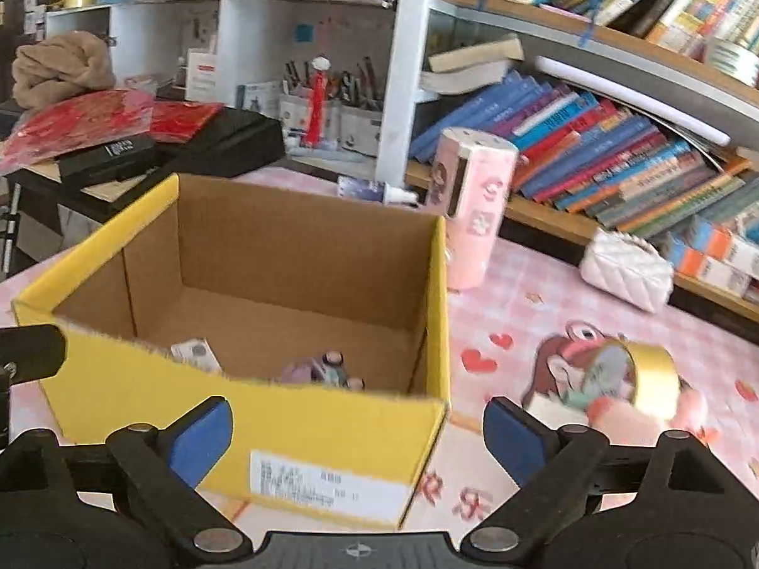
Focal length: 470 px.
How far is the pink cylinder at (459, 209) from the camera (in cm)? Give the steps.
Real size ≈ 8.3 cm
Opposite edges: (425, 201), (502, 219)
Size in pixels = sqrt((502 - 425)^2 + (219 - 201)^2) = 79 px
Distance = focal length * real size / size in pixels = 470 * 8.3 / 79 = 49.4 cm
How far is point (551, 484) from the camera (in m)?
0.068
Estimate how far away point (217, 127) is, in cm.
74.5
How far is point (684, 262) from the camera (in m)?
0.551
